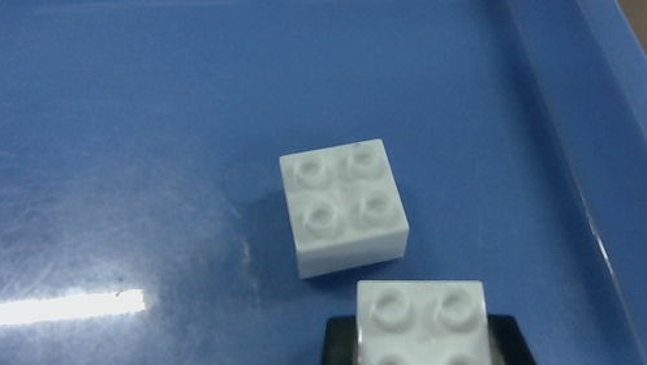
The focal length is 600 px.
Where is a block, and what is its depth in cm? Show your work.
Location: (349, 223)
Endpoints: (335, 146), (356, 265)
Span in the image = sqrt((356 - 335)^2 + (265 - 146)^2) = 121 px
Actual span ≈ 3.6 cm
Distance = focal length * actual span / span in the image = 600 * 3.6 / 121 = 17.9 cm
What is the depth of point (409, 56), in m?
0.23
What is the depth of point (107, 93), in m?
0.21
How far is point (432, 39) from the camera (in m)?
0.24
